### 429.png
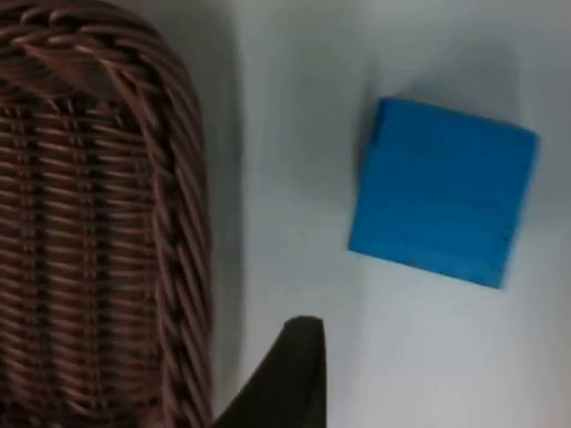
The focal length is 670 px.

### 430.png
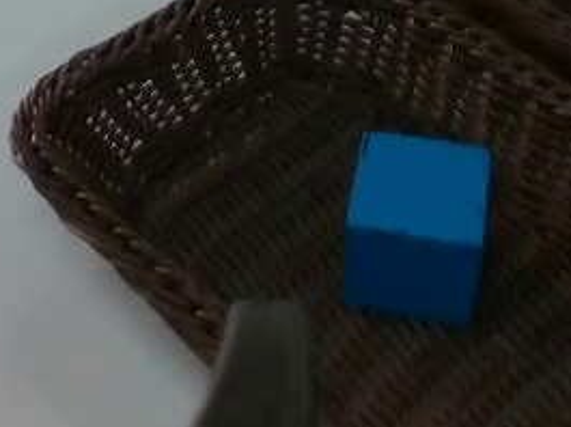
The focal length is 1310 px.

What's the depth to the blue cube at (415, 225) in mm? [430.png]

Estimated at 483 millimetres.

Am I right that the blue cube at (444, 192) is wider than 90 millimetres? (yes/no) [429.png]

no

